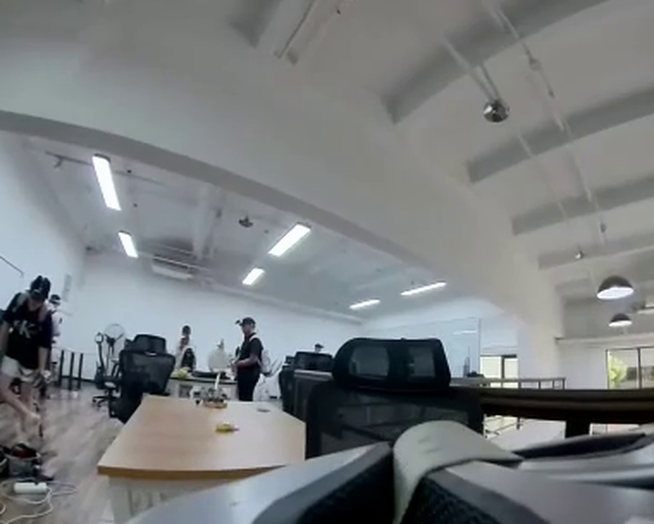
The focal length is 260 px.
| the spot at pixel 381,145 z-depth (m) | 2.59 |
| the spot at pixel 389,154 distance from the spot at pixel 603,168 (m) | 3.03 |
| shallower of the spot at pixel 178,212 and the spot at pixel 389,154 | spot at pixel 389,154 |
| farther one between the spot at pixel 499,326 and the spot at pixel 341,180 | spot at pixel 499,326 |
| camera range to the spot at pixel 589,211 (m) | 2.81 |
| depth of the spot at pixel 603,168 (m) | 2.35 |
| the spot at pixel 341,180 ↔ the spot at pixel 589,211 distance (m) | 3.84 |
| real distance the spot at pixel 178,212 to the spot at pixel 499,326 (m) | 6.72 |
